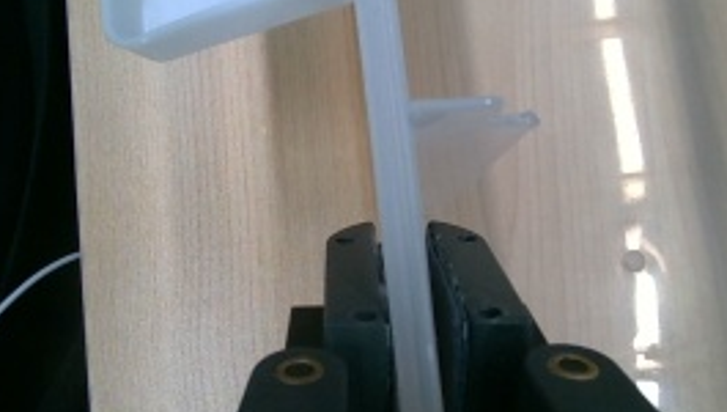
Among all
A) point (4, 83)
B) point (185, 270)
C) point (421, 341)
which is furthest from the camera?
point (4, 83)

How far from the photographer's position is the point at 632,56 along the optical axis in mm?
179

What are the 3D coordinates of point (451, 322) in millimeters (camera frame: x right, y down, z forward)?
(10, 13, 68)

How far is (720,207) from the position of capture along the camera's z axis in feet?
0.57

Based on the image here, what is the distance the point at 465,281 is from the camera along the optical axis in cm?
7.2

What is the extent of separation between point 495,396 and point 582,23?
0.482 feet

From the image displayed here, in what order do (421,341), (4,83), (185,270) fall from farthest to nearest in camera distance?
(4,83)
(185,270)
(421,341)

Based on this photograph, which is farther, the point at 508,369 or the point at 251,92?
the point at 251,92

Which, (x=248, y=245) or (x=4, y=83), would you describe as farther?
(x=4, y=83)

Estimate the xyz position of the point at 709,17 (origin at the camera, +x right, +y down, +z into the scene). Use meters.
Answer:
(0.103, -0.056, 0.181)

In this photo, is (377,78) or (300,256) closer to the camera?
(377,78)

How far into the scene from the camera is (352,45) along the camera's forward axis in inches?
7.07

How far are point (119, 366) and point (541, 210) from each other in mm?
128

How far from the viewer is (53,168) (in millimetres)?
201

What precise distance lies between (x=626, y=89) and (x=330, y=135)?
8.8 centimetres

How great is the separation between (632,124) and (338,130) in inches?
3.37

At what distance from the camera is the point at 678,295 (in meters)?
0.17

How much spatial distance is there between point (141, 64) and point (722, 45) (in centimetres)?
17.3

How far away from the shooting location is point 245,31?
10.5cm

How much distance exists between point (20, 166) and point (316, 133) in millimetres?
103

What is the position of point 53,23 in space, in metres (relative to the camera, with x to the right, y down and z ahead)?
(-0.109, -0.064, 0.209)

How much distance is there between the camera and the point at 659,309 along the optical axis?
16.8 cm

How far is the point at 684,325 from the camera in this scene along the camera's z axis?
168 millimetres
